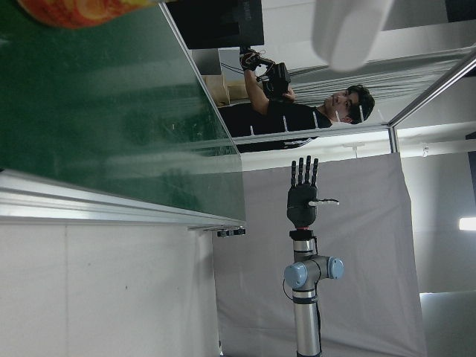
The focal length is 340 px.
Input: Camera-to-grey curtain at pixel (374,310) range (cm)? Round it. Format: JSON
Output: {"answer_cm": 156}
